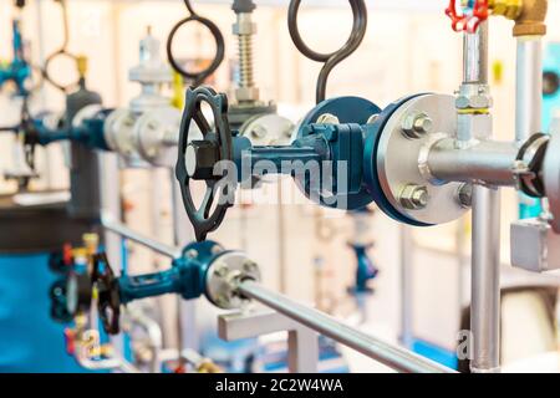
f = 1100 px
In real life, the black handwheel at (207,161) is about 156 mm long.
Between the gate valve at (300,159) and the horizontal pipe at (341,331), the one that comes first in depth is the gate valve.
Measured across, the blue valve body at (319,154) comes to 139 mm.
